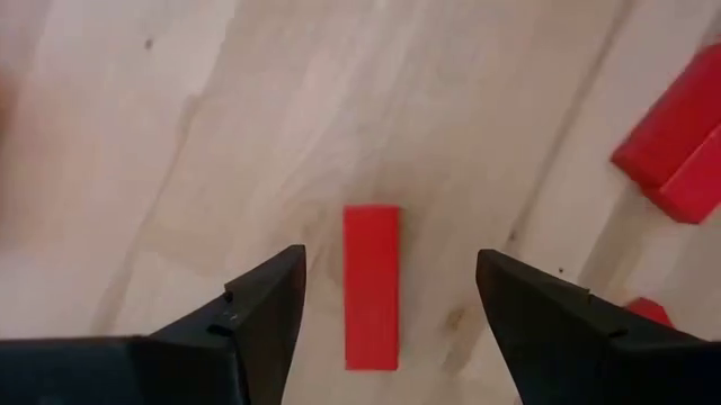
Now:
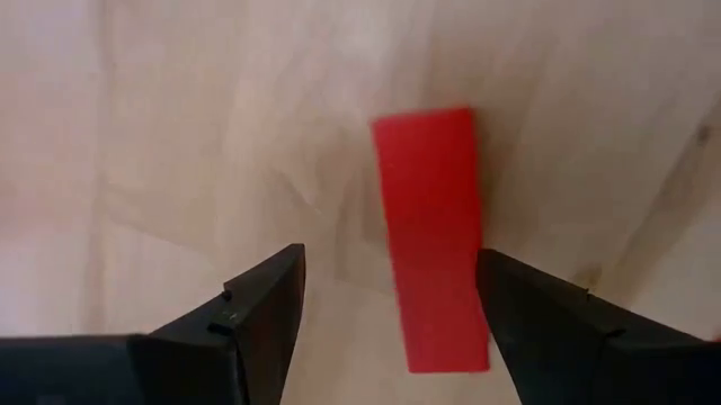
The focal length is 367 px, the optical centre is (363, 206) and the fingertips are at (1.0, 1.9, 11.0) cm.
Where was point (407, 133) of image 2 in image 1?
[363, 217]
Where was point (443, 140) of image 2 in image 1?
[382, 223]
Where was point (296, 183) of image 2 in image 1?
[290, 238]
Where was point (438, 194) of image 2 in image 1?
[376, 253]
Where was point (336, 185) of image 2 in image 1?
[314, 242]
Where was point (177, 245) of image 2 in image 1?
[194, 272]
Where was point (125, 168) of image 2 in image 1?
[171, 213]
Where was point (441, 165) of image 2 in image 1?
[379, 237]
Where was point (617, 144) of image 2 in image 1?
[473, 235]
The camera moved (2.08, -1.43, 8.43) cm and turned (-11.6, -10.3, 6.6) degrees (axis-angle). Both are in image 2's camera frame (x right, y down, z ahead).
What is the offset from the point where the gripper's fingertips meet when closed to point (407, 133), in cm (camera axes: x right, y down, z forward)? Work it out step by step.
Match in image 1: (363, 217)
Lens distortion: small
Without the rotation = (363, 217) rotated by (11.6, 10.3, -6.6) degrees = (427, 138)
Parallax in x = 427 - 407 = 20 px
Pixels from centre = 427 - 363 = 64 px
Depth = (focal length * move right - pixels from centre * move ahead) / parallax = (367 * 2.08 - 64 * 8.43) / 20 = (763.36 - 539.52) / 20 = 223.84 / 20 = 11.2 cm
Right of the camera = (x - centre x) * depth / focal length = (407 - 363) * 11.2 / 367 = 1.3 cm
Down from the camera = (y - centre y) * depth / focal length = (133 - 206) * 11.2 / 367 = -2.2 cm
From the fingertips = (right, down, depth) - fingertips = (1.3, -2.2, 11.2) - (1.0, 1.9, 11.0) = (0.3, -4.1, 0.2) cm
Between the fingers? no
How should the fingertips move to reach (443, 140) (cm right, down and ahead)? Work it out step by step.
Match in image 1: (382, 223)
Lens distortion: small
Without the rotation = (382, 223) rotated by (11.6, 10.3, -6.6) degrees = (448, 141)
Parallax in x = 448 - 443 = 5 px, too small to triangulate
Depth: about 11.4 cm
Right of the camera = (x - centre x) * depth / focal length = (443 - 363) * 11.4 / 367 = 2.5 cm
Down from the camera = (y - centre y) * depth / focal length = (140 - 206) * 11.4 / 367 = -2.1 cm
From the fingertips = (right, down, depth) - fingertips = (2.5, -2.1, 11.4) - (1.0, 1.9, 11.0) = (1.5, -4.0, 0.4) cm
Between the fingers? no
